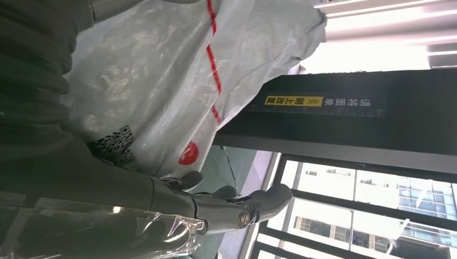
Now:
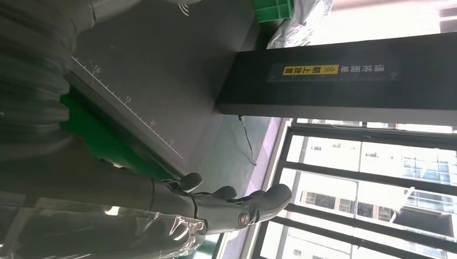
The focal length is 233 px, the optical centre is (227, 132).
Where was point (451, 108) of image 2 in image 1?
[443, 152]
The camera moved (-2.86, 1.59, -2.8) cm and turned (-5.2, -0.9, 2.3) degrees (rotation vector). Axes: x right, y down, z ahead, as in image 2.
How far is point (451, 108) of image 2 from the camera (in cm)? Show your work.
Same point in image 1: (443, 152)
Lens distortion: small
Corrected for the turn = (443, 152) rotated by (5.2, 0.9, -2.3) degrees = (450, 122)
Disparity in y = 122 - 108 = 14 px
Pixels from centre = 122 - 132 = -10 px
Depth = (focal length * move down - pixels from centre * move ahead) / disparity = (233 * 1.59 - (-10) * (-2.8)) / 14 = (370.47 - 28) / 14 = 342.47 / 14 = 24.5 cm
